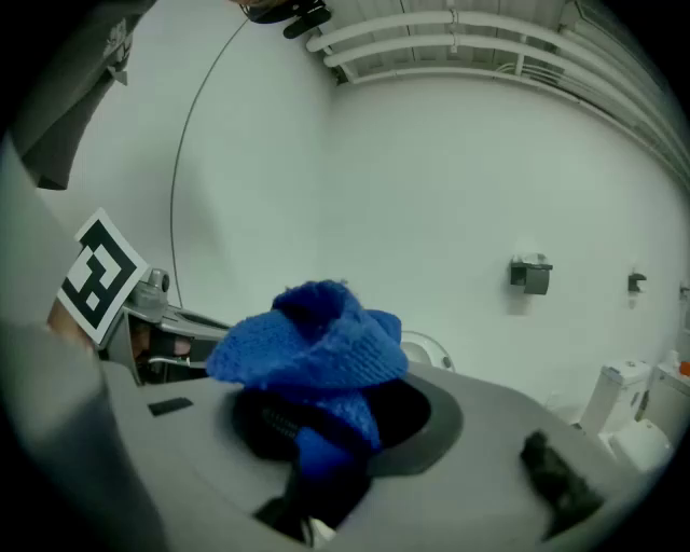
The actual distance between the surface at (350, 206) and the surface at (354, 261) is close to 305 millimetres.
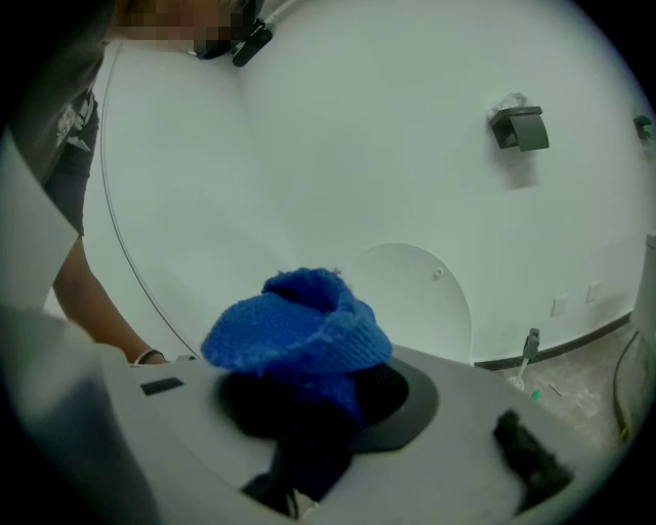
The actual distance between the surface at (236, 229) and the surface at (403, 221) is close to 701 millimetres.
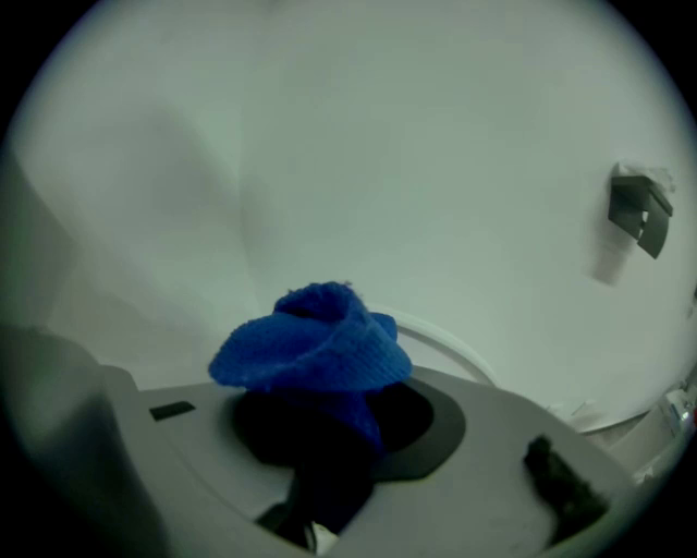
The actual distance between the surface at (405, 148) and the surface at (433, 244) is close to 191 millimetres.
